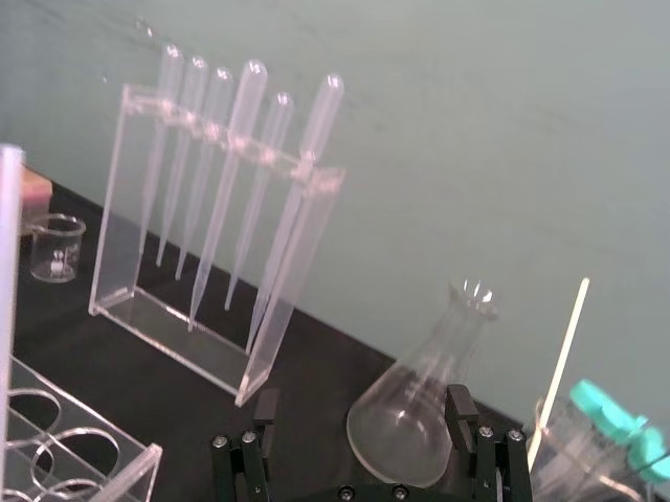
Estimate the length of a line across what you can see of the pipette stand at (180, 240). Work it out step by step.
True size ≈ 15.8 cm
Edges: (104, 211), (300, 286)
Size in the image = √((300 − 104)² + (286 − 211)²) = 210 px
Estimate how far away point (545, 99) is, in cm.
55.3
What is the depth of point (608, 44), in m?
0.516
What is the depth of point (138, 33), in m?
0.728
